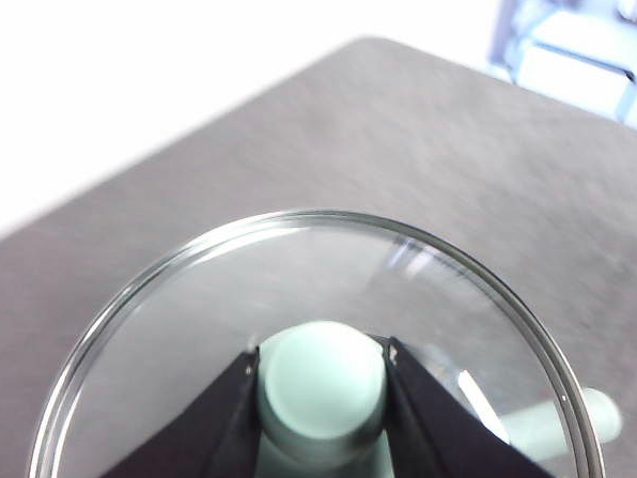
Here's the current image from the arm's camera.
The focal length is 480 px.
<question>In this picture, how far from the camera is the spot at x=488, y=235?</question>
<answer>53.8 cm</answer>
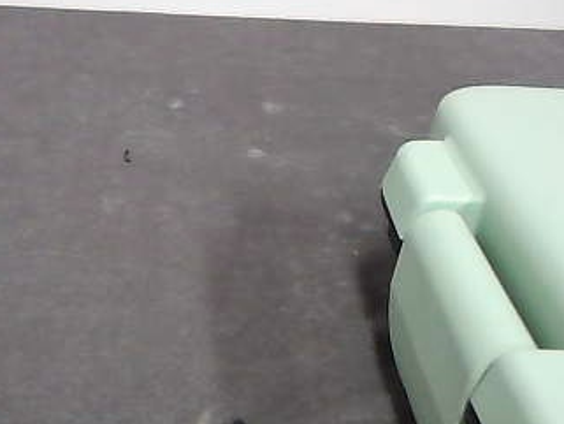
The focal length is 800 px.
<question>In this picture, how far from the camera is the spot at x=413, y=78?</question>
<answer>60.2 cm</answer>
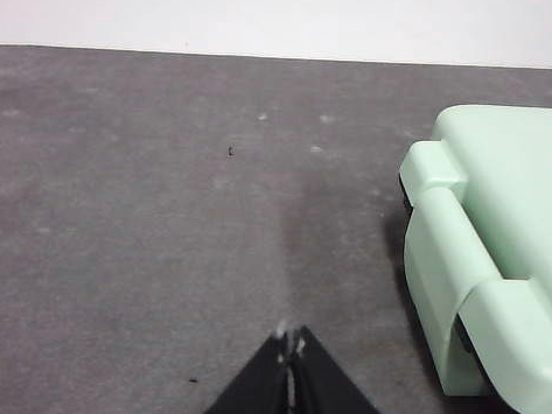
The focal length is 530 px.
<question>In this picture, how far from the camera is the spot at x=259, y=301?</question>
<answer>30.0 cm</answer>
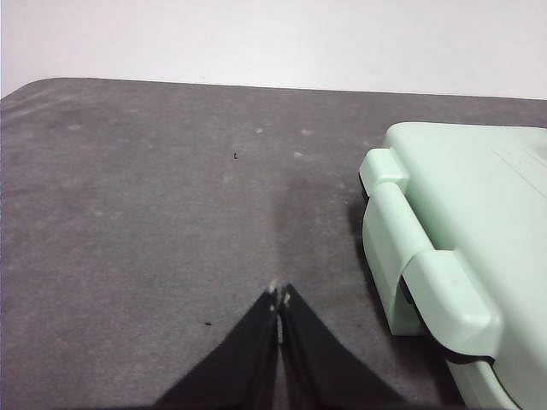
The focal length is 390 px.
<question>In this picture, how far from the camera is the spot at x=332, y=218?</question>
<answer>36.0 cm</answer>
